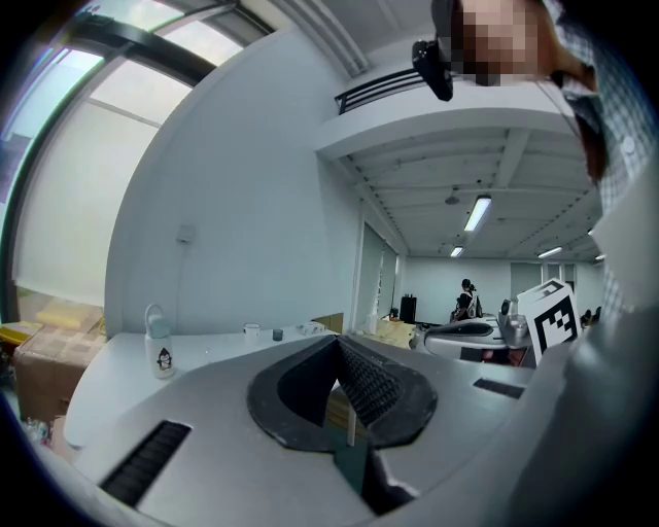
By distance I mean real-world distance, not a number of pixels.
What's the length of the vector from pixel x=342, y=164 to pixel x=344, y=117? I get 0.51 m.
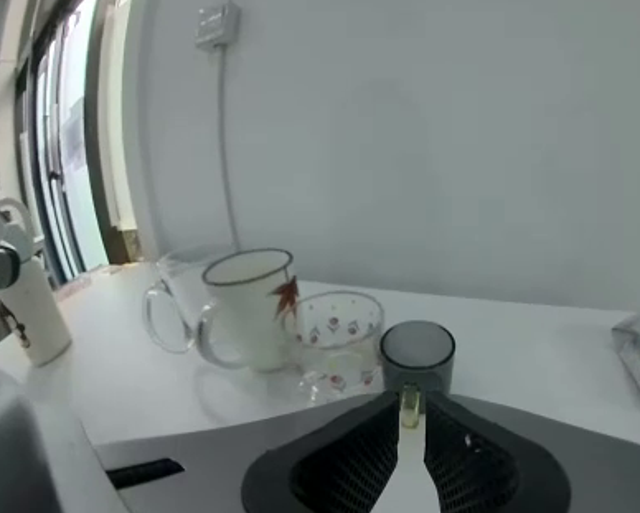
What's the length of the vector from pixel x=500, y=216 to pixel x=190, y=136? I get 0.68 m.
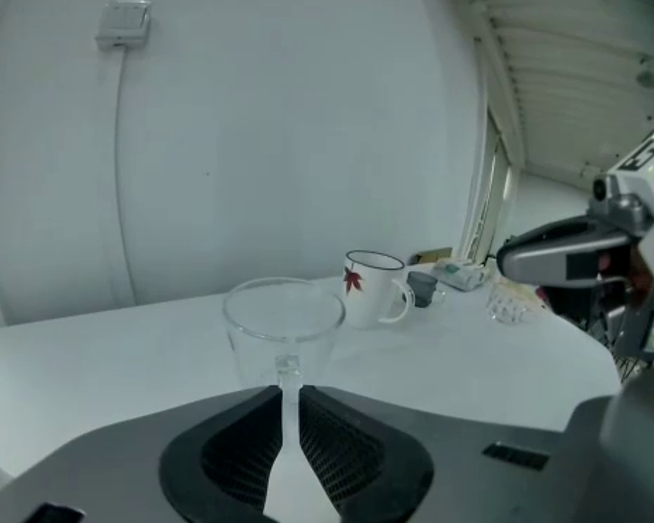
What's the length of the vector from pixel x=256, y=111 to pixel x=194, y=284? I get 0.39 m.
